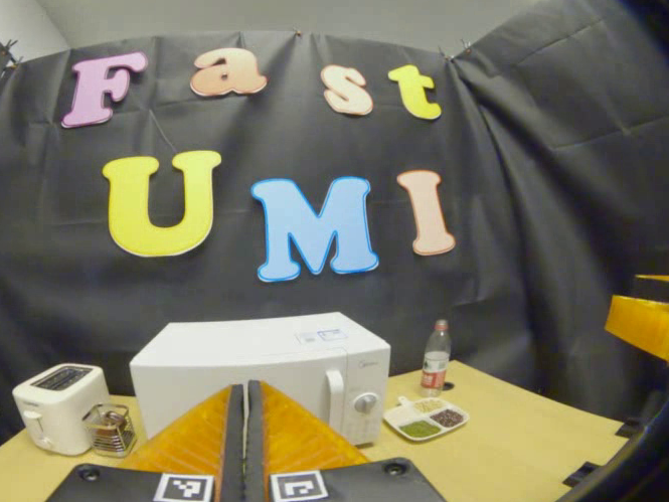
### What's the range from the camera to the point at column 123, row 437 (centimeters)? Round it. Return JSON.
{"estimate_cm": 44}

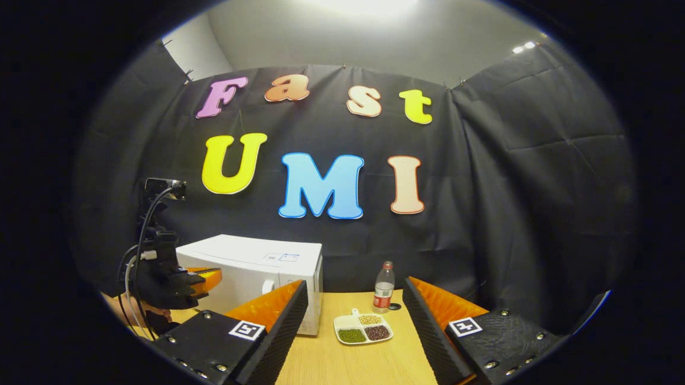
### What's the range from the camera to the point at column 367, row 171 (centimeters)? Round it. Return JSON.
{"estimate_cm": 81}

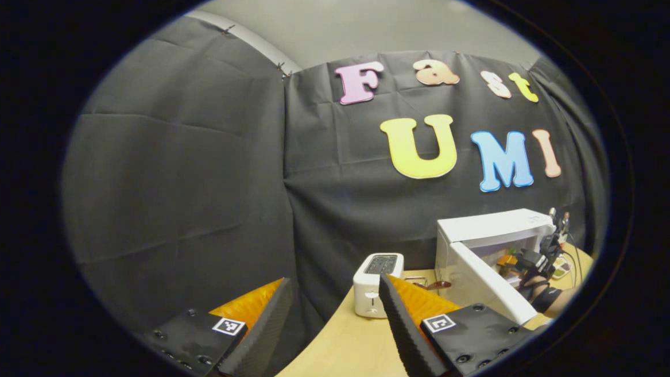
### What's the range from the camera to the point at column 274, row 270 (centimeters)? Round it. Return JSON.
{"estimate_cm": 69}

